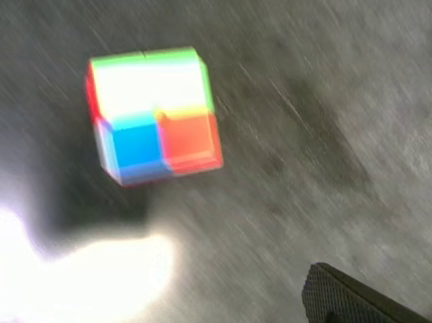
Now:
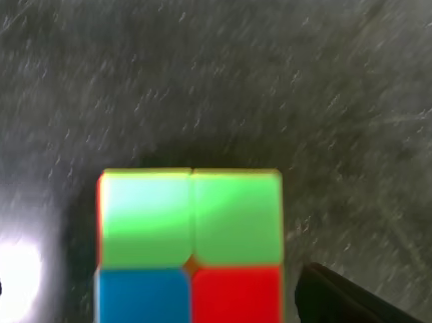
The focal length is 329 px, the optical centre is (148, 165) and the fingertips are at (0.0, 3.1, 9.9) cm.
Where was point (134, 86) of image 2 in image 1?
[90, 15]
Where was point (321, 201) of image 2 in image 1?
[233, 83]
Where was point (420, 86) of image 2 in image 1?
out of view
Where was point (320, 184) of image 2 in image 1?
[230, 72]
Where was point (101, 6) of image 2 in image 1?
out of view
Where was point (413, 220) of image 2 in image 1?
[291, 87]
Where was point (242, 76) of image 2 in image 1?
out of view
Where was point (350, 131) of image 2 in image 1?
[244, 31]
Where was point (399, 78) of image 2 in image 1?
out of view
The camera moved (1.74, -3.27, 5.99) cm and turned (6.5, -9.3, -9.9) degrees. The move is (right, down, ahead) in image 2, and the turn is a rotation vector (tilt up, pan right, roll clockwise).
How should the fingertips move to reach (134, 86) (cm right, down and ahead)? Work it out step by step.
Same point in image 1: (90, 15)
Lens distortion: small
Corrected for the turn = (90, 15) rotated by (-6.5, 9.3, 9.9) degrees = (167, 56)
Disparity in x = 167 - 134 = 33 px
Pixels from centre = 167 - 148 = 19 px
Depth = (focal length * move right - pixels from centre * move ahead) / disparity = (329 * 1.74 - 19 * 5.99) / 33 = (572.46 - 113.81) / 33 = 458.65 / 33 = 13.9 cm
Right of the camera = (x - centre x) * depth / focal length = (134 - 148) * 13.9 / 329 = -0.6 cm
Down from the camera = (y - centre y) * depth / focal length = (86 - 165) * 13.9 / 329 = -3.3 cm
From the fingertips = (right, down, depth) - fingertips = (-0.6, -3.3, 13.9) - (0.0, 3.1, 9.9) = (-0.6, -6.4, 4.0) cm
Between the fingers? no
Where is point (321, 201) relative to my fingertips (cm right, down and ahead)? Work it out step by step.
Same point in image 1: (233, 83)
Lens distortion: small
Corrected for the turn = (233, 83) rotated by (-6.5, 9.3, 9.9) degrees = (301, 139)
Disparity in y = 139 - 201 = -62 px
Pixels from centre = 139 - 165 = -26 px
Depth = (focal length * move down - pixels from centre * move ahead) / disparity = (329 * (-3.27) - (-26) * 5.99) / (-62) = (-1075.83 - (-155.74)) / (-62) = -920.09 / (-62) = 14.8 cm
Right of the camera = (x - centre x) * depth / focal length = (321 - 148) * 14.8 / 329 = 7.8 cm
Down from the camera = (y - centre y) * depth / focal length = (201 - 165) * 14.8 / 329 = 1.6 cm
From the fingertips = (right, down, depth) - fingertips = (7.8, 1.6, 14.8) - (0.0, 3.1, 9.9) = (7.8, -1.5, 4.9) cm
Between the fingers? no
